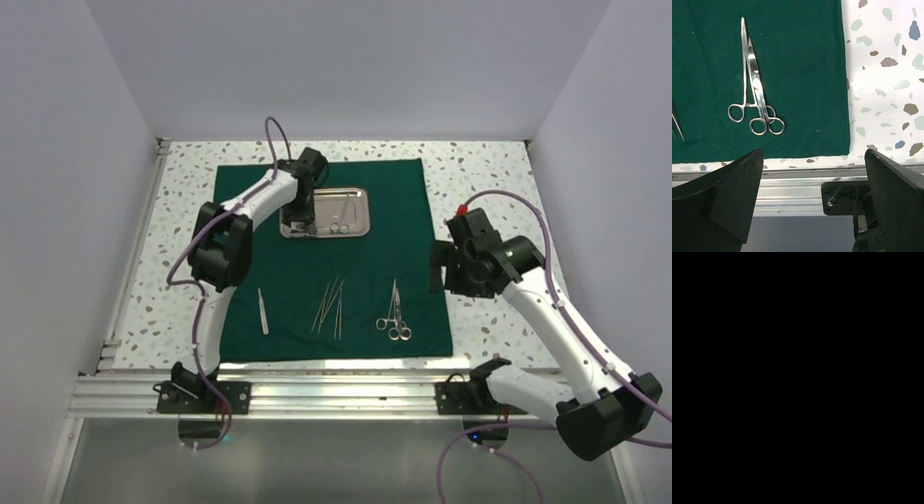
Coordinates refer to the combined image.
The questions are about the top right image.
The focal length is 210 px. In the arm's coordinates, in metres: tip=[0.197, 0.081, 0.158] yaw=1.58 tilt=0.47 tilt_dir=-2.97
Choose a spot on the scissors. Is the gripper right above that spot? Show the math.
Scissors: at (754, 100)
Where the gripper would land: (824, 99)
Error right in the image ≈ -0.099 m
Error up in the image ≈ -0.003 m
Image right, in the arm's axes = (cos(yaw), sin(yaw)) = (cos(1.58), sin(1.58)) = (-0.009, 1.000)
Image up, in the arm's axes = (-sin(yaw), cos(yaw)) = (-1.000, -0.009)
Move = error right · image right + error up · image up = -0.099 · (-0.009, 1.000) + (-0.003) · (-1.000, -0.009) = (0.004, -0.099) m
New position = tip + move = (0.197, 0.081) + (0.004, -0.099) = (0.201, -0.018) m
Length of the move = √(0.004² + (-0.099)²) = 0.099 m
Lined up (within 0.02 m)? 0.099 ≥ 0.02, so no
